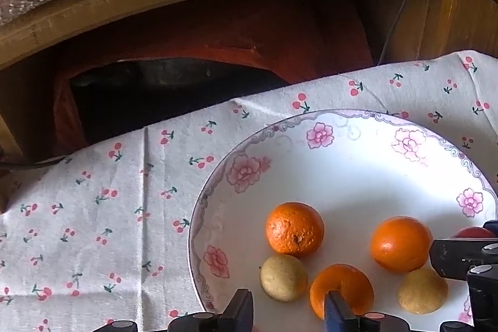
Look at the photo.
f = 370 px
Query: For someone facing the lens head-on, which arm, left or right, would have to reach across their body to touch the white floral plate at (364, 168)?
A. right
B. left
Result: A.
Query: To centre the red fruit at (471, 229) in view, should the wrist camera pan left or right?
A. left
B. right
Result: B.
